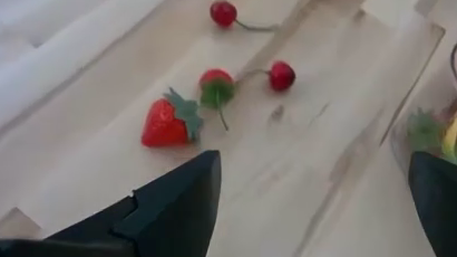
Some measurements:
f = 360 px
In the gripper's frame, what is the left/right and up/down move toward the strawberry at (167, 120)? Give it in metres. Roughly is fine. Left 0.09 m; down 0.04 m.
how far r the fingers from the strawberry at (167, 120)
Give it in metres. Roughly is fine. 0.16 m.
